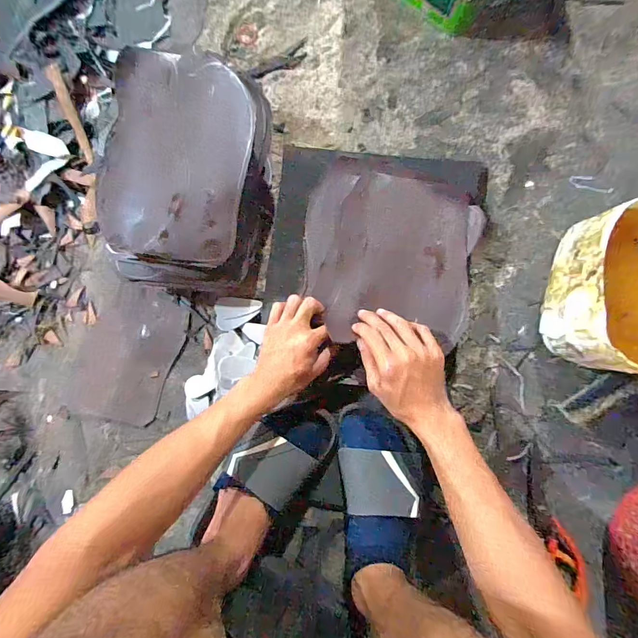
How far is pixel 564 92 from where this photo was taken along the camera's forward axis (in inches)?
21.15

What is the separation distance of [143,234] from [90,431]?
1.091 ft

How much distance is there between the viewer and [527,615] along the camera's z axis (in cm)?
32.5

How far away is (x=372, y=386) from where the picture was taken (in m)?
0.454

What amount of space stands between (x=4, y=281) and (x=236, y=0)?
23.91 inches

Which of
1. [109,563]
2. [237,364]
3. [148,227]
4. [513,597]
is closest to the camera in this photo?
[109,563]

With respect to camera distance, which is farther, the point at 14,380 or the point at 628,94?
the point at 14,380

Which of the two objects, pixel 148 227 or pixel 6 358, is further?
pixel 6 358

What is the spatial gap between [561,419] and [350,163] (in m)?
0.464

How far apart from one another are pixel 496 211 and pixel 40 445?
82.2 centimetres

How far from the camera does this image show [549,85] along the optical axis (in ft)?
1.771

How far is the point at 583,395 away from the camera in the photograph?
49.8 centimetres

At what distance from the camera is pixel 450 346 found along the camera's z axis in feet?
1.588

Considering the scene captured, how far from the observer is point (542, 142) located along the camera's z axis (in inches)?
21.21

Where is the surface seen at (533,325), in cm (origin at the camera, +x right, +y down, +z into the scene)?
(30.0, 0.7, 52.1)

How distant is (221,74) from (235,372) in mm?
391

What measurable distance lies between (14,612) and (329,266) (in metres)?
0.441

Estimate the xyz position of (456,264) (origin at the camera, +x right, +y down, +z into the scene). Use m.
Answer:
(0.183, -0.073, 0.490)

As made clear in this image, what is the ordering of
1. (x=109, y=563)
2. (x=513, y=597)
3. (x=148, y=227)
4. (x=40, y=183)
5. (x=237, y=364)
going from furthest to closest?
(x=40, y=183)
(x=237, y=364)
(x=148, y=227)
(x=513, y=597)
(x=109, y=563)

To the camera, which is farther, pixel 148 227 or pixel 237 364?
pixel 237 364

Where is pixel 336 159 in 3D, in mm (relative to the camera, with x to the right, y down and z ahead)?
(26, -240, 535)

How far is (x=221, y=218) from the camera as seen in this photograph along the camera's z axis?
1.466 feet

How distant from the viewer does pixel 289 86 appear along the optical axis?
56.1 cm
